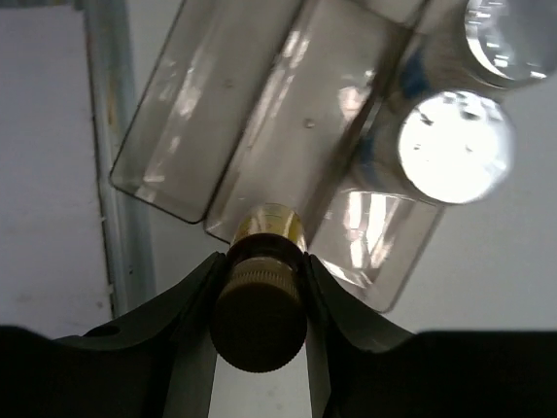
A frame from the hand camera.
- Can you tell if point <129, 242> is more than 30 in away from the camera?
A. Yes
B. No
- B
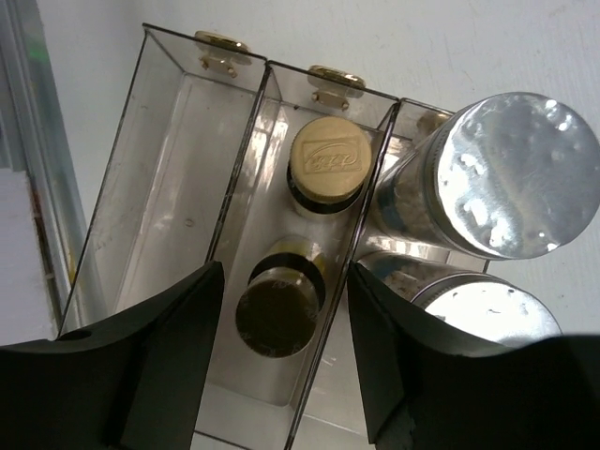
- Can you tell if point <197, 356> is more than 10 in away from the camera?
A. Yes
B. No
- B
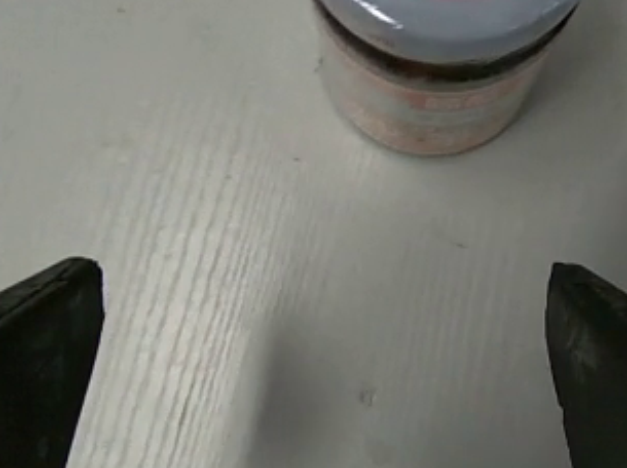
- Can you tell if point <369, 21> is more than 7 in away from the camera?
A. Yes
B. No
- B
